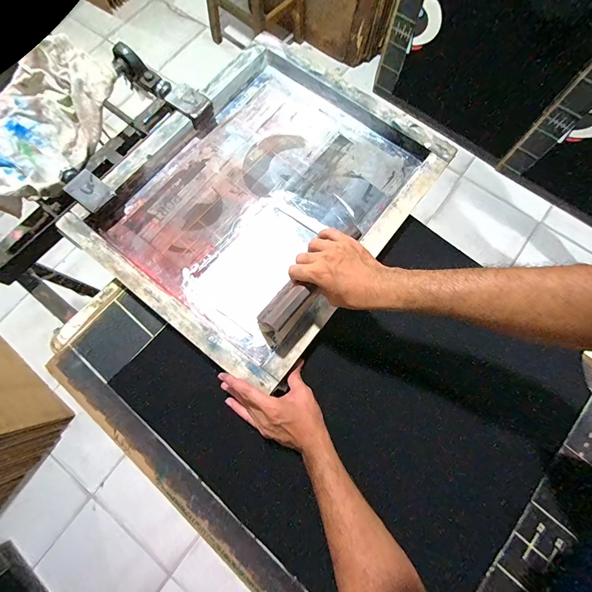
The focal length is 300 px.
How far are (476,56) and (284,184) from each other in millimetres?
1203

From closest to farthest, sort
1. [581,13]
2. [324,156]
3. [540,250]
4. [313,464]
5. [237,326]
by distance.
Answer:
1. [313,464]
2. [237,326]
3. [324,156]
4. [581,13]
5. [540,250]

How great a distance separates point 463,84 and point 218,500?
1.683 metres

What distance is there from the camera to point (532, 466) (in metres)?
0.472

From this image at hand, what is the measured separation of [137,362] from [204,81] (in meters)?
1.794

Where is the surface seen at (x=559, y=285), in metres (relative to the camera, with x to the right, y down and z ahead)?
(0.247, -0.010, 0.284)

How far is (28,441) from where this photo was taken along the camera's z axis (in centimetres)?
111.6

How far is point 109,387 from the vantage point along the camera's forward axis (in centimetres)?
48.5

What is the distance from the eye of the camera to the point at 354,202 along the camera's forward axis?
0.574m

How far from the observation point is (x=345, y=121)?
0.617 metres

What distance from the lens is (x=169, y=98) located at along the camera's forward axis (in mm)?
580

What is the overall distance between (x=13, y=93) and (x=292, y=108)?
535mm

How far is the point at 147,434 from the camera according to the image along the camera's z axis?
1.550 feet

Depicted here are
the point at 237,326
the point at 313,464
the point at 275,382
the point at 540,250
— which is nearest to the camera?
the point at 313,464

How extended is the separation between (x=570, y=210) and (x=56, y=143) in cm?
188.1

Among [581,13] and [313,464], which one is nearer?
[313,464]

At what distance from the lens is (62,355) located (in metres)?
0.497

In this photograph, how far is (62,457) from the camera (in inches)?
45.40

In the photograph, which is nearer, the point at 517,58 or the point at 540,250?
the point at 517,58

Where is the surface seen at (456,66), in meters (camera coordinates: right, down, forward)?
(0.661, -0.947, 1.251)

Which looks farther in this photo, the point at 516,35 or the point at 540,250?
the point at 540,250

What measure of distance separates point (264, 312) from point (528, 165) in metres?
1.541

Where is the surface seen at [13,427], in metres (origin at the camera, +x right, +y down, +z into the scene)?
(-0.927, 0.431, 0.996)
